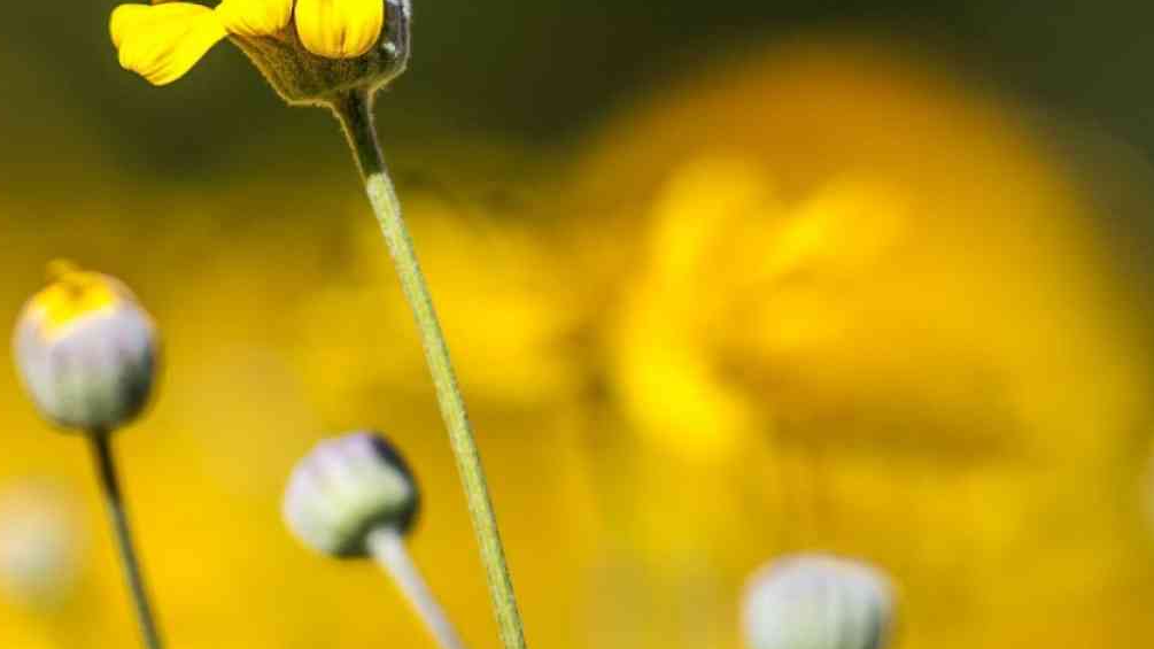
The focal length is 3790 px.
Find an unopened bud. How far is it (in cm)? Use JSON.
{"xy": [86, 352], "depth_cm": 24.8}
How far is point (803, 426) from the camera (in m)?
0.321
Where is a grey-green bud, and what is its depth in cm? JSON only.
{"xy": [335, 70], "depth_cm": 24.0}
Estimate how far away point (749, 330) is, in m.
0.316
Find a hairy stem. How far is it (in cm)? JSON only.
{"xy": [474, 477], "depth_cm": 21.8}
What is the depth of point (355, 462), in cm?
25.0
